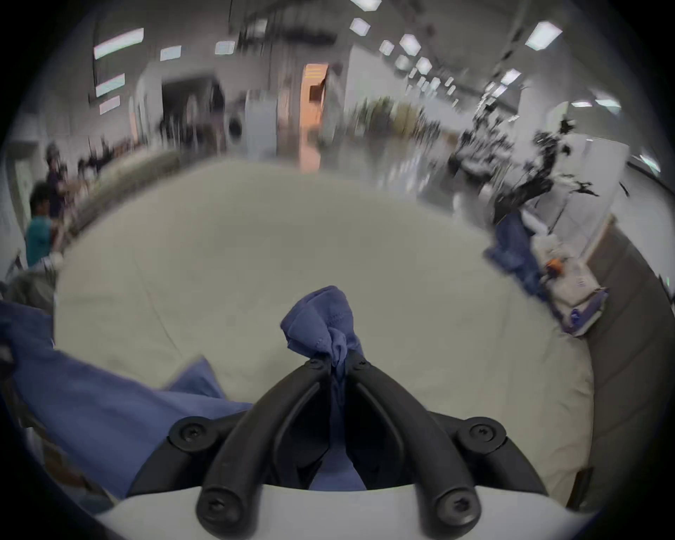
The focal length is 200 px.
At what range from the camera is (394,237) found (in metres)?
0.540

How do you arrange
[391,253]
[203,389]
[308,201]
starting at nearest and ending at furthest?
[203,389]
[391,253]
[308,201]

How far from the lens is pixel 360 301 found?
0.369m

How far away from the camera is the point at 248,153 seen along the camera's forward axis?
7.403 ft

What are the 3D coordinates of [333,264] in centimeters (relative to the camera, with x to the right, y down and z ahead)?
(-0.8, -1.3, 43.5)

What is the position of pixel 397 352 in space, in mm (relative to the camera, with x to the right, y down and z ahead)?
(96, 131, 296)

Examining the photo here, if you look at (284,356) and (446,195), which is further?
(446,195)

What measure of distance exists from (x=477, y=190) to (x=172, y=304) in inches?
158.59

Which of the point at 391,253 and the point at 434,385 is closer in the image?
the point at 434,385

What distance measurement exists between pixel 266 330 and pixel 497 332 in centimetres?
45.7

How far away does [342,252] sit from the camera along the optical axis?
47.0cm

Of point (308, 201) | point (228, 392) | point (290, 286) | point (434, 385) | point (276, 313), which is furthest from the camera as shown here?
point (308, 201)

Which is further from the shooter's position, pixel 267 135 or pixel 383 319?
pixel 267 135

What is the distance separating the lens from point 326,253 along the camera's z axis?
0.460 meters

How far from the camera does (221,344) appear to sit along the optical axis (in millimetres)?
275

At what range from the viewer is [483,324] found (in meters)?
0.339

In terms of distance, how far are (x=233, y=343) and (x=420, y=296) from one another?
0.359 m

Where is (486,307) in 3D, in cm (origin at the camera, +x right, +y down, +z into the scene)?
(34.2, 8.5, 37.3)

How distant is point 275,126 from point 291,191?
2.527 metres

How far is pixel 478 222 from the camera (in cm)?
191.4

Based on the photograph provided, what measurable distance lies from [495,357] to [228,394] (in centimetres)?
46.0

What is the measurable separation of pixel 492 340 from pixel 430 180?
3412 millimetres

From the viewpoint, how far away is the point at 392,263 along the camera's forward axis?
456 mm
